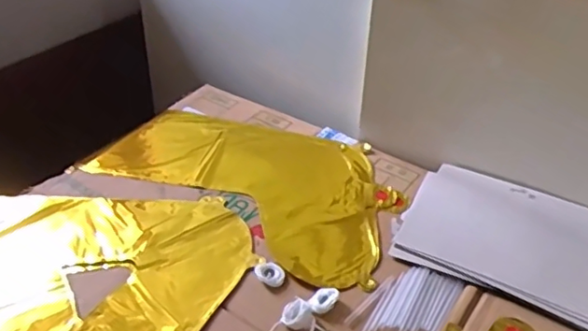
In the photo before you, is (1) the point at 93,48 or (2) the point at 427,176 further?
(1) the point at 93,48

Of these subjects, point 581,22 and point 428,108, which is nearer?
point 581,22

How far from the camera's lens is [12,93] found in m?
1.066

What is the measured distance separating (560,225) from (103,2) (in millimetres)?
1048

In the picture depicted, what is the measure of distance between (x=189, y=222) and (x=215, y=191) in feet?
0.194

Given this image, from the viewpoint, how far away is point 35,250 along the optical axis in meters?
0.670

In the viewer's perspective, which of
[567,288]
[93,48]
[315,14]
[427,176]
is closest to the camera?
[567,288]

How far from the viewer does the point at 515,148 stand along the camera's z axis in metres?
0.738

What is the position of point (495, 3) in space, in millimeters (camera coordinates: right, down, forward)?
(220, -178, 676)

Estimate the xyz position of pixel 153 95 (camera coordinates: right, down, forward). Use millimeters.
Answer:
(-284, -140, 1199)

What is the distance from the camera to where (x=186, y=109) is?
0.891 meters

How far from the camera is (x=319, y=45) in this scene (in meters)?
1.353

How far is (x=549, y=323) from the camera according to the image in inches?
23.23

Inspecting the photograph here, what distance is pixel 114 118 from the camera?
1258 millimetres

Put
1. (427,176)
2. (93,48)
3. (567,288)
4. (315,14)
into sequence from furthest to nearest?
(315,14)
(93,48)
(427,176)
(567,288)

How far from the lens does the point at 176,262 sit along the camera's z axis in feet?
2.092

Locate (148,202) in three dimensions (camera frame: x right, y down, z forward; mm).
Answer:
(-174, 44, 714)

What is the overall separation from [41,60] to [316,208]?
68.9 cm

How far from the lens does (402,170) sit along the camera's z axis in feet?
2.560

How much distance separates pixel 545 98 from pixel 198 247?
42.3cm

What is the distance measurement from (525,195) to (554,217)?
4.2 centimetres

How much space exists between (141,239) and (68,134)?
2.109ft

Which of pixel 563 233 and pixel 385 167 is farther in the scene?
pixel 385 167
